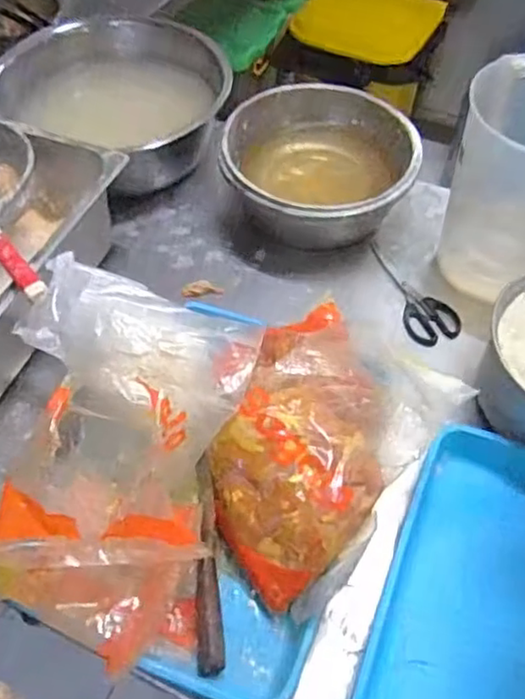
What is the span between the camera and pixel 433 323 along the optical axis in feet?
2.840

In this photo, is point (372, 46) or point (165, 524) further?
point (372, 46)

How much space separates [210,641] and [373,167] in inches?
27.97

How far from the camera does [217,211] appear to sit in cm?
101.3

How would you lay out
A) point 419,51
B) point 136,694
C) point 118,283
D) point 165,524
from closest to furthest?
point 165,524, point 118,283, point 136,694, point 419,51

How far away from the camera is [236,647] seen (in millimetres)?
642

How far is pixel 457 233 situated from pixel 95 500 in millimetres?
595

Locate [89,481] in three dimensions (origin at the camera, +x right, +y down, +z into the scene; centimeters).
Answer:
(-17.5, 13.4, 65.5)

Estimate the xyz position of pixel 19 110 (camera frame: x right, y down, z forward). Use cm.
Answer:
(-39.7, -39.0, 104.6)

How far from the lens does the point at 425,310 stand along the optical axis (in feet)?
2.882

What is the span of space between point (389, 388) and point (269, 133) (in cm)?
48.8

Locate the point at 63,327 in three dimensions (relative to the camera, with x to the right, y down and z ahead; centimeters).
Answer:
(-20.3, -2.2, 66.0)

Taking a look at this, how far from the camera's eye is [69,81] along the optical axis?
3.438 ft

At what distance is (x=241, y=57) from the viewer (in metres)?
1.906

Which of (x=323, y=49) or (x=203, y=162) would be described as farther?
(x=323, y=49)

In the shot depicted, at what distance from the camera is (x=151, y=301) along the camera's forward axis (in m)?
0.698

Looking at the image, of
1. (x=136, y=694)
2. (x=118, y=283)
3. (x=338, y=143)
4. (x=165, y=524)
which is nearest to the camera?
(x=165, y=524)

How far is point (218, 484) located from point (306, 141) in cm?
56.7

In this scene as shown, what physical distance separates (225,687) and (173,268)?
54.6 cm

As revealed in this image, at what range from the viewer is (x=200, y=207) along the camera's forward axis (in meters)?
1.020

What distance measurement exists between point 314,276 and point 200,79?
1.341 ft

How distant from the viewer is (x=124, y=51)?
3.382ft
